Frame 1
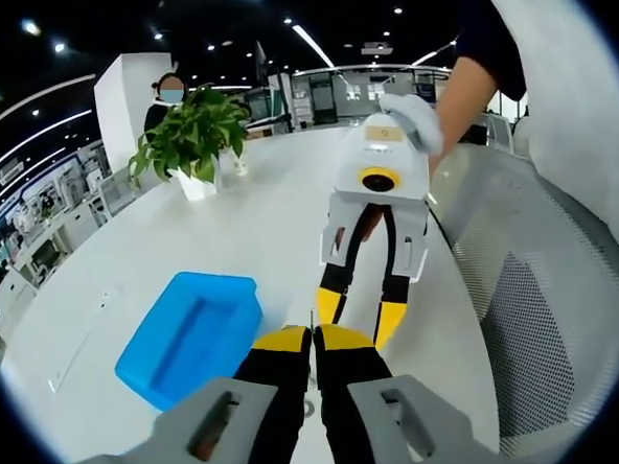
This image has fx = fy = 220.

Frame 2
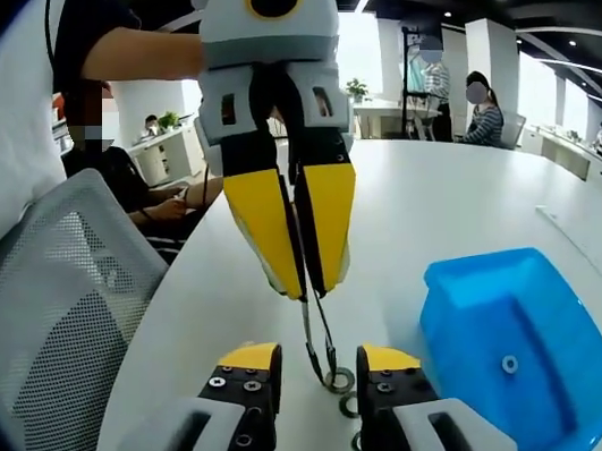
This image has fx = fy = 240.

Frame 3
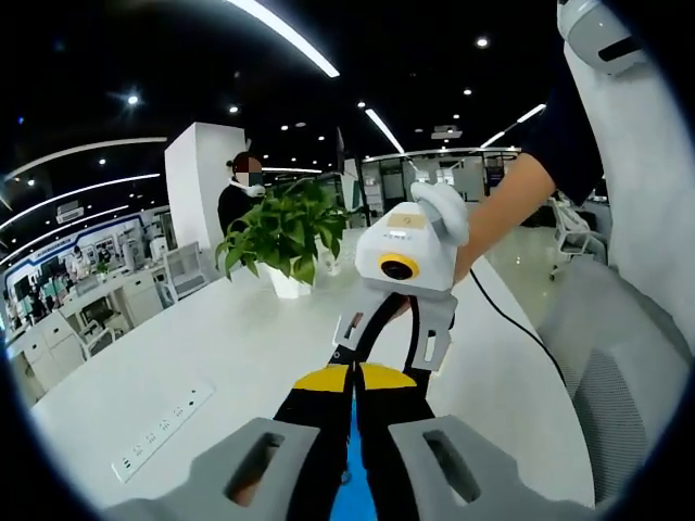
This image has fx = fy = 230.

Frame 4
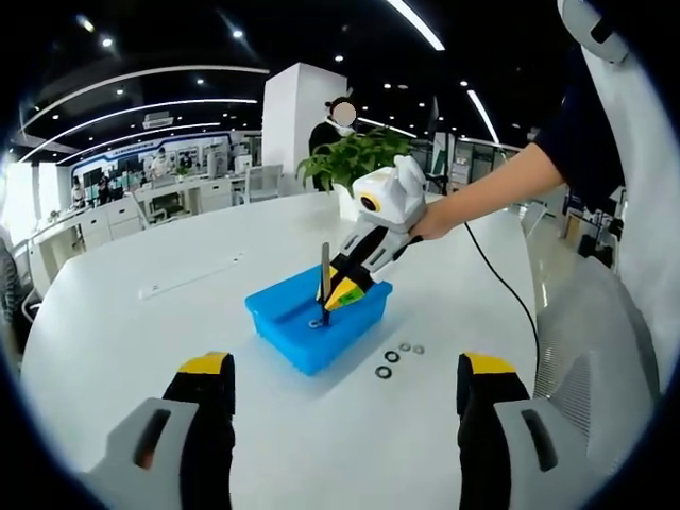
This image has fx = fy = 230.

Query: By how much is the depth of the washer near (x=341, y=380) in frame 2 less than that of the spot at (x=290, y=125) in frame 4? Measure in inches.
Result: 105.6 in
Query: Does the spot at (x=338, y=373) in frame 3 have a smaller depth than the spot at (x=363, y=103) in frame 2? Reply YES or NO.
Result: YES
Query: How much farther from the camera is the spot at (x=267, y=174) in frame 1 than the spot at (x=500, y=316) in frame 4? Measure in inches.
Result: 16.4 in
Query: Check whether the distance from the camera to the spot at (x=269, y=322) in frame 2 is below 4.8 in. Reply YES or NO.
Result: NO
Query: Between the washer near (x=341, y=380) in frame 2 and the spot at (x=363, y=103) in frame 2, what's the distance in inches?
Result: 113.5 in
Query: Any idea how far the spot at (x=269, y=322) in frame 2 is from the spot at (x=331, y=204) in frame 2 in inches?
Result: 5.1 in
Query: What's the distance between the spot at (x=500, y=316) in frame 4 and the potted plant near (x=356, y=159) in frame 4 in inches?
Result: 21.4 in
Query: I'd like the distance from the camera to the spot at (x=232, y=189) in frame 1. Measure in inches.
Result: 25.7 in
